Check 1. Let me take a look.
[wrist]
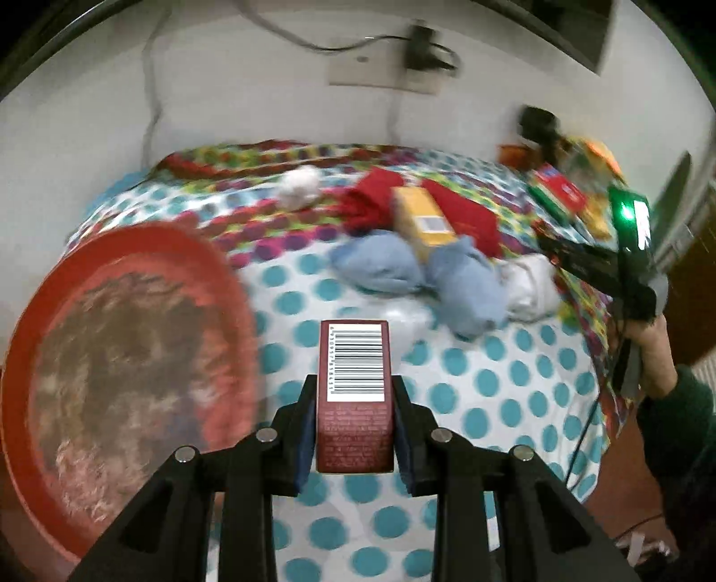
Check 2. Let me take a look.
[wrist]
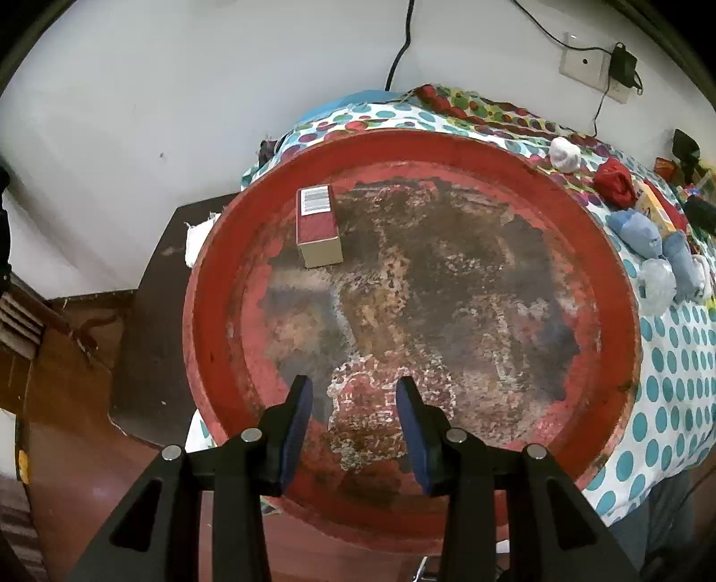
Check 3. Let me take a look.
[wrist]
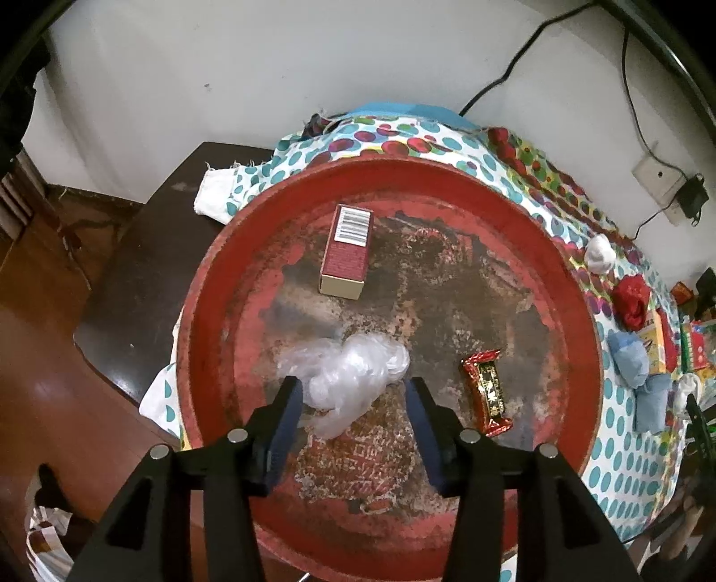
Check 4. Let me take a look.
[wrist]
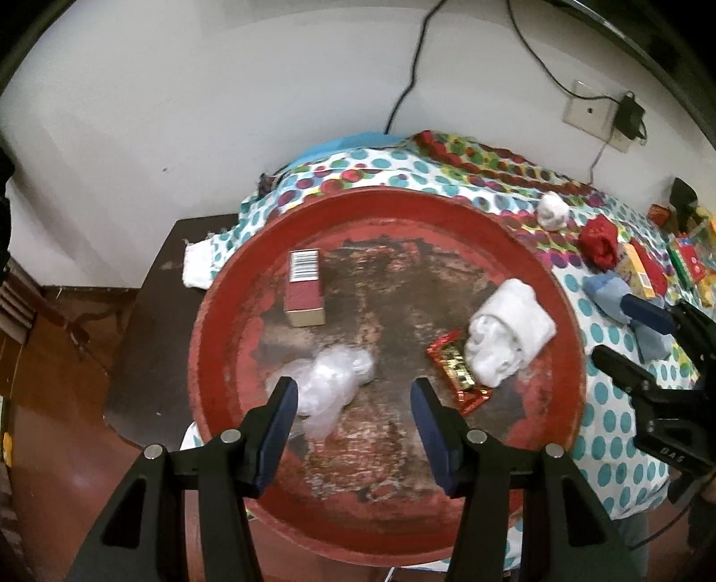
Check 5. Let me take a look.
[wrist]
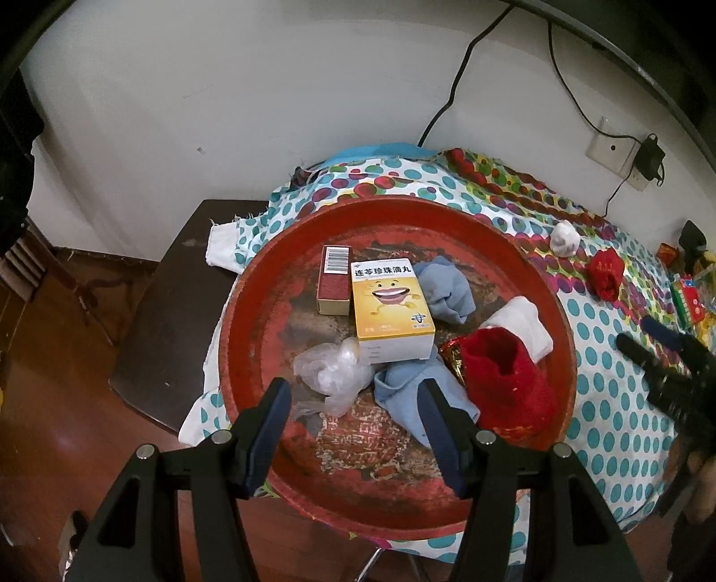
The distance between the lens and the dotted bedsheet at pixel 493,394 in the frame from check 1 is 19.5cm.
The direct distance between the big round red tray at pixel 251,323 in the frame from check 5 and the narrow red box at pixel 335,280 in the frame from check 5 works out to 8.8cm.
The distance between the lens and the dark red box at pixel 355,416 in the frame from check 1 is 9.8cm.
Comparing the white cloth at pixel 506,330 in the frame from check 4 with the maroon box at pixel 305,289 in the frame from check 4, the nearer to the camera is the white cloth.
